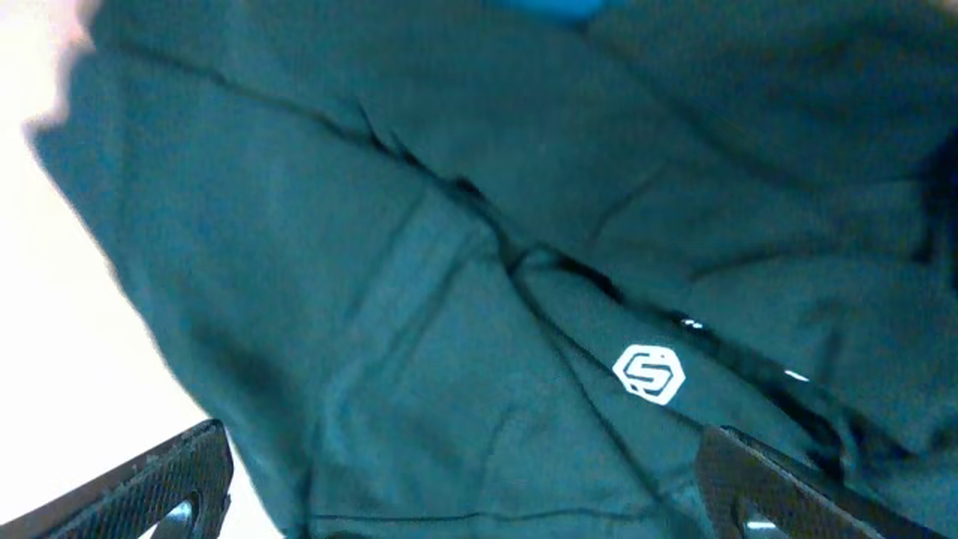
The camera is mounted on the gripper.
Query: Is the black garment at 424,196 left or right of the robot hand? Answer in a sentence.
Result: In this image, the black garment at 424,196 sits on the gripper's left.
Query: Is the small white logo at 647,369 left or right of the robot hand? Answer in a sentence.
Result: In this image, the small white logo at 647,369 sits on the gripper's right.
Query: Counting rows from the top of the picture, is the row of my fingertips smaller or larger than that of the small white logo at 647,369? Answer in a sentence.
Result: The row number is larger for the fingertips.
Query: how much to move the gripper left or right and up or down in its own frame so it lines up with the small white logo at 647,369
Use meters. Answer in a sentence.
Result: Aligning the claw with the small white logo at 647,369 in the gripper's own frame takes 0.061 m right and 0.033 m down.
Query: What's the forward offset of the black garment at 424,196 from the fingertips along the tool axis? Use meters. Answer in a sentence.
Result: In the pointing direction, the distance still to close between the jaws and the black garment at 424,196 is 0.132 m.
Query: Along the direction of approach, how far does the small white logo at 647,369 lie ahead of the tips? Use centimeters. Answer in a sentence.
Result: Moving straight along its axis, the tool tip reaches the level of the small white logo at 647,369 after 7.0 cm.
